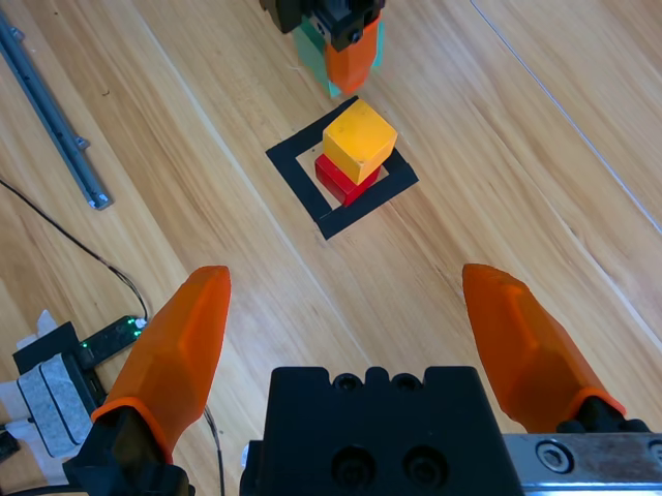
(1) How much distance separates the camera from the red cube @ column 336, row 184? (Unit: centimeters) Use a full sentence.
Solution: From the lens, the red cube @ column 336, row 184 is about 34.2 cm away.
(2) Given 20 cm, is the surface at column 533, row 365 nearer the camera than that? Answer yes or no.
Solution: yes
(3) please estimate depth for the surface at column 426, row 213
(Unit: centimeters) Use a full sentence.
Solution: From the look of it, the surface at column 426, row 213 is 36.8 cm from the camera.
(4) In three-dimensional space, how far apart are the red cube @ column 336, row 184 and the surface at column 281, row 311? (Unit: centimeters) Use a full sentence.
Solution: Taking depth into account, the red cube @ column 336, row 184 and the surface at column 281, row 311 are 11.9 cm apart.
